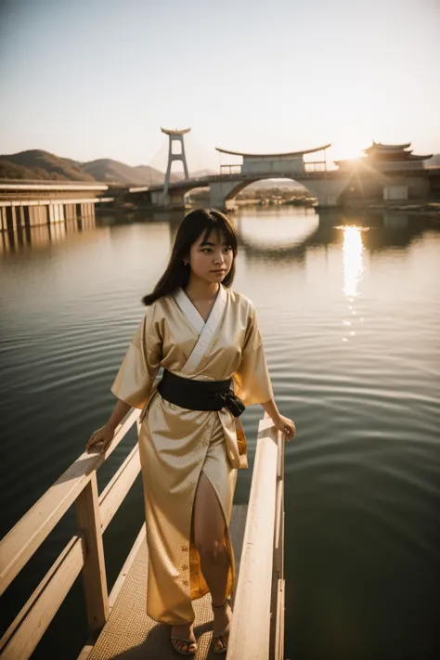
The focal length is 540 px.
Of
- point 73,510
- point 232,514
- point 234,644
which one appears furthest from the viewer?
point 73,510

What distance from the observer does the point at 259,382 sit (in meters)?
1.73

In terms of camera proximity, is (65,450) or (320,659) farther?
(65,450)

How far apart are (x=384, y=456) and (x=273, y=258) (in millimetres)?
12283

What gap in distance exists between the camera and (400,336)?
6418 millimetres

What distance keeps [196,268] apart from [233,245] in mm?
154

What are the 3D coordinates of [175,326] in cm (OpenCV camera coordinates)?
(-13, -1, 161)

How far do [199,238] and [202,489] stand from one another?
747 millimetres

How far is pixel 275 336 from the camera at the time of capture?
657 centimetres

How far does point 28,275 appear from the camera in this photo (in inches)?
487

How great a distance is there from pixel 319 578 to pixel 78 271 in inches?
452

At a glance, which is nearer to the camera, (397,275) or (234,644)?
(234,644)

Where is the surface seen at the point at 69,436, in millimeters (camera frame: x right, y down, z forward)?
(-1138, 806, 4039)

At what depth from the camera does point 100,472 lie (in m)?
3.59

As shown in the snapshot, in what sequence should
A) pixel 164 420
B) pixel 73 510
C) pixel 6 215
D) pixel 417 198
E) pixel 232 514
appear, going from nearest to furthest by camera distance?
1. pixel 164 420
2. pixel 232 514
3. pixel 73 510
4. pixel 6 215
5. pixel 417 198

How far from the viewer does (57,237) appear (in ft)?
74.2

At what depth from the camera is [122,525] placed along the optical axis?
3066 mm

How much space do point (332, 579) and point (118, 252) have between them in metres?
15.6

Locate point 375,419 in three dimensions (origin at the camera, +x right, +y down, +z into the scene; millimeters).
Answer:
(1179, 676, 4059)

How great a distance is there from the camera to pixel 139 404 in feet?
5.53

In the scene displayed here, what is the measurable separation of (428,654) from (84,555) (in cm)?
142

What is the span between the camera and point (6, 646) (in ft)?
4.52

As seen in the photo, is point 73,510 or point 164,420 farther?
point 73,510
